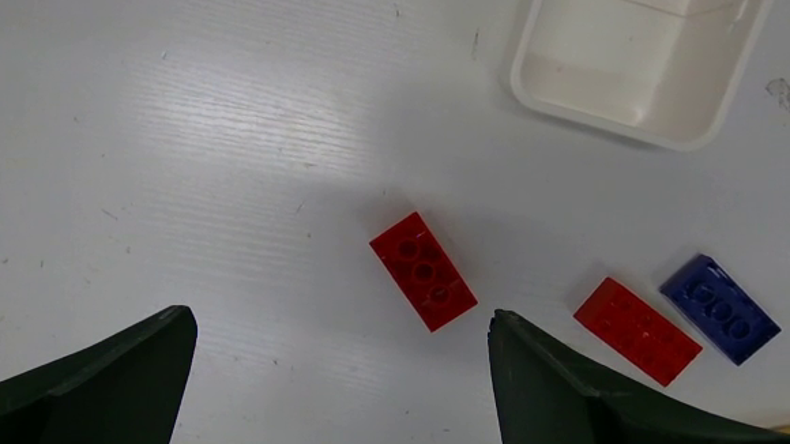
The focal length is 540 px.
Operator: Identify the direction, left or right, in which the dark blue brick at column 703, row 290 must move to be horizontally centred in the picture.
Robot: left
Operator: The dark blue brick at column 703, row 290 is fixed in place; which horizontal direction should the red lego at column 406, row 248 be shifted to reach it?
Robot: right
